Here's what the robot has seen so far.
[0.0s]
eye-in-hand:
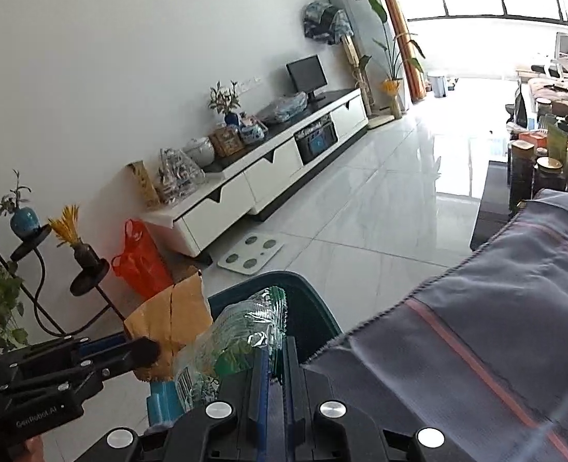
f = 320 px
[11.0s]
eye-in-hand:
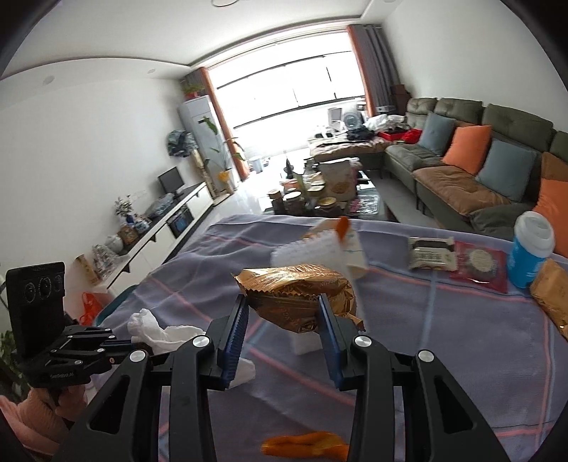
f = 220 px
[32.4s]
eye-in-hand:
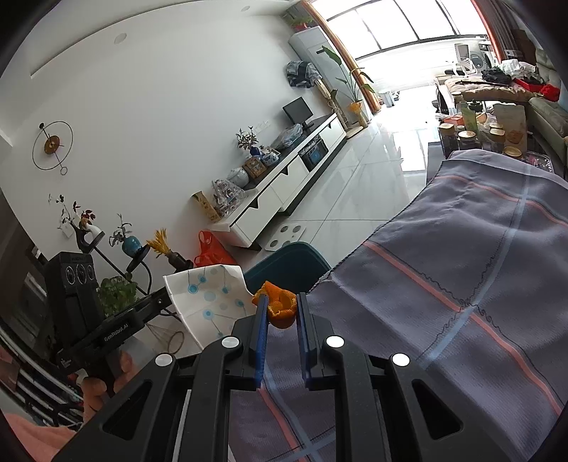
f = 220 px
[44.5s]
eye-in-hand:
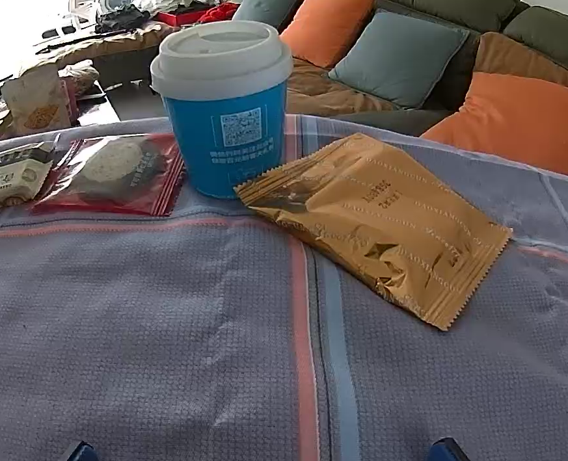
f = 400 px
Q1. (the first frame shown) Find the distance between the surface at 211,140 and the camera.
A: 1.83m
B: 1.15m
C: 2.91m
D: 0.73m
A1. A

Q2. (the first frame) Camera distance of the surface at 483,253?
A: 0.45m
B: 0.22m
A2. B

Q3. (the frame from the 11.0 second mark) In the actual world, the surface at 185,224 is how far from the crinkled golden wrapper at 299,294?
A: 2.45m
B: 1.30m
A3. A

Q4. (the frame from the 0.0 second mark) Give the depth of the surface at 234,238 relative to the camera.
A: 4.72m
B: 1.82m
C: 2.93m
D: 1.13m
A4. B

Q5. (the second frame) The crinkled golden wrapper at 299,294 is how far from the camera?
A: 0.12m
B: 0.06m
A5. A

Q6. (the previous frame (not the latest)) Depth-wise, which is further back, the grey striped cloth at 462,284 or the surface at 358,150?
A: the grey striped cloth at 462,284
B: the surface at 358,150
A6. B

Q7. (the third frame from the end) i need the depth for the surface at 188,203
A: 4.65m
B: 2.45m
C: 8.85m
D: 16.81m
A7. B

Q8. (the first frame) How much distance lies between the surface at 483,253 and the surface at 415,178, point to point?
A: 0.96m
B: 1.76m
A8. B

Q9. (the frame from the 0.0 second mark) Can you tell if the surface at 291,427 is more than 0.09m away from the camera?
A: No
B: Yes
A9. A

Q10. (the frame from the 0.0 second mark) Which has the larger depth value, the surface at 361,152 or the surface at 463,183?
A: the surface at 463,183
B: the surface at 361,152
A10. B

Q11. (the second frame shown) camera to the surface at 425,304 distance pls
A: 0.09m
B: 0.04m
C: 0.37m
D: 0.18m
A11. D

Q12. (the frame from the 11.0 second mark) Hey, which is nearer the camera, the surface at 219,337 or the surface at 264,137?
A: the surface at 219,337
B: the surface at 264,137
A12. A

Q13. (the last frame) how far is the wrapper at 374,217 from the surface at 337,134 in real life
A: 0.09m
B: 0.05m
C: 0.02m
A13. A

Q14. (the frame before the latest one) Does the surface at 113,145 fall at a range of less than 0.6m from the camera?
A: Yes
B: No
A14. B

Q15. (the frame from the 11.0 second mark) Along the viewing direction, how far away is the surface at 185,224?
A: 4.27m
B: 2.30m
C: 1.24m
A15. B

